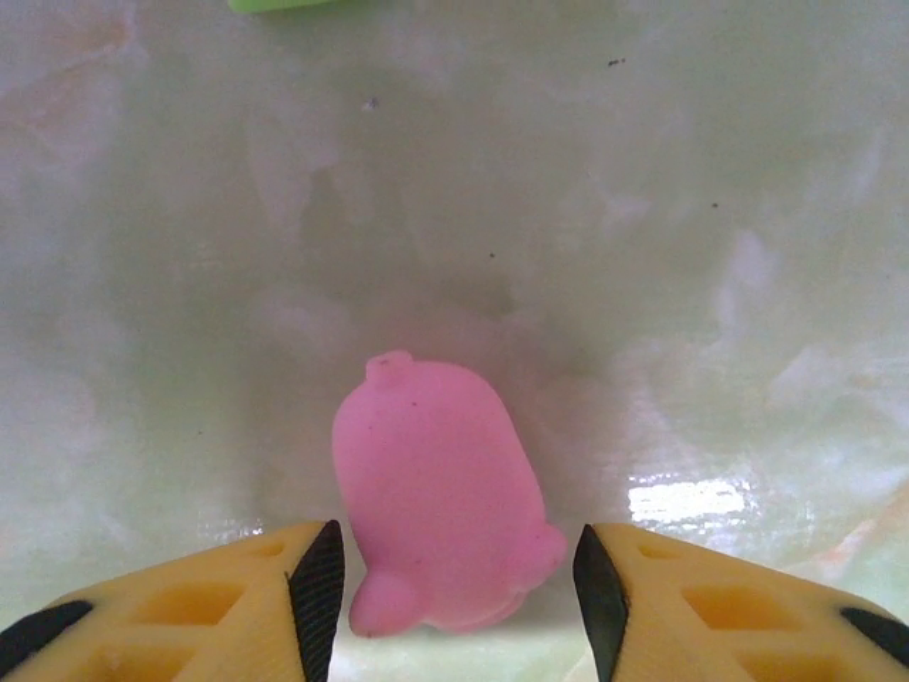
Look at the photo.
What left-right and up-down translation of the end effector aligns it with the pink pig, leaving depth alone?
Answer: The offset is 0.3 cm to the left and 1.5 cm up.
